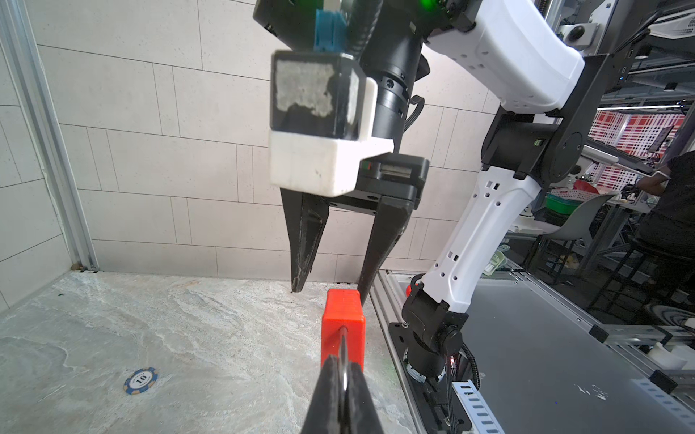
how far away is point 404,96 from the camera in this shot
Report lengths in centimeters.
Looks like 18.5cm.

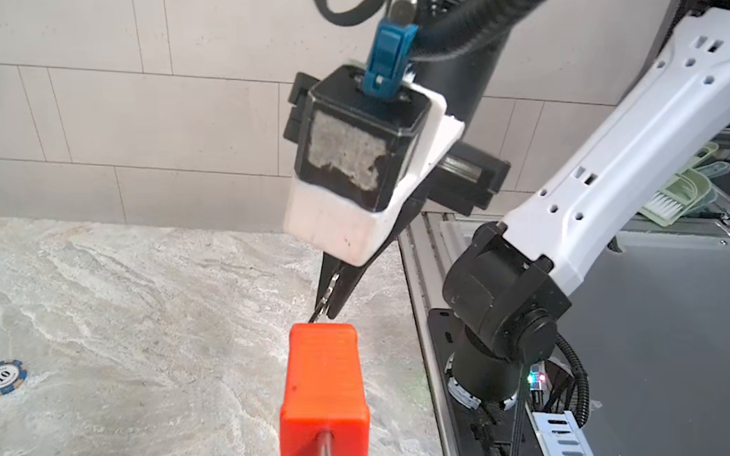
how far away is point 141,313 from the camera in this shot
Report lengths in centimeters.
Looks like 48.7cm.

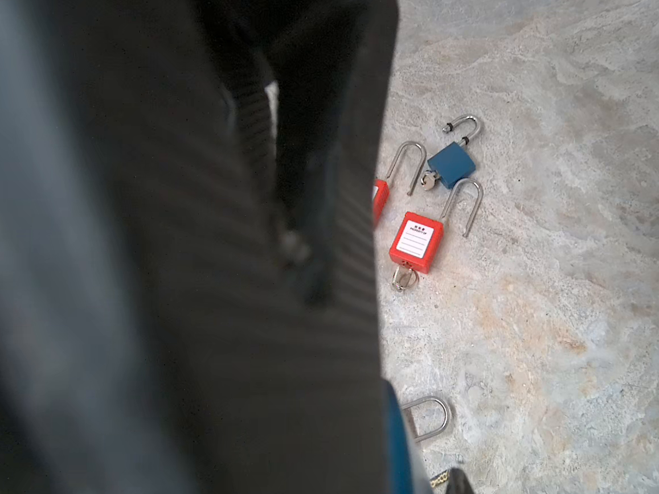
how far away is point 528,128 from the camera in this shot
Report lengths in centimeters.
Looks like 38.1cm.

